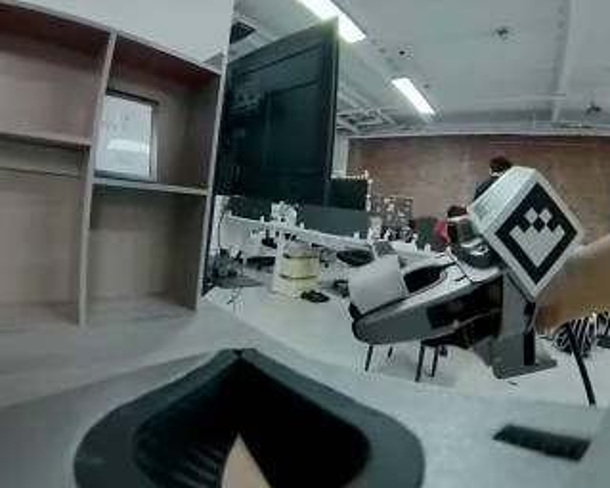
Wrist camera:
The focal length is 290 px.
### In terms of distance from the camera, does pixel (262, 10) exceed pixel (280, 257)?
No

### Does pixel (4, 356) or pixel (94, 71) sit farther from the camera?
Pixel (94, 71)

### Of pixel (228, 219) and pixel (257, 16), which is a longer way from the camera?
Pixel (228, 219)

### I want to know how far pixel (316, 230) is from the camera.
295 cm

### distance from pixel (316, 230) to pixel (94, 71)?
260 cm

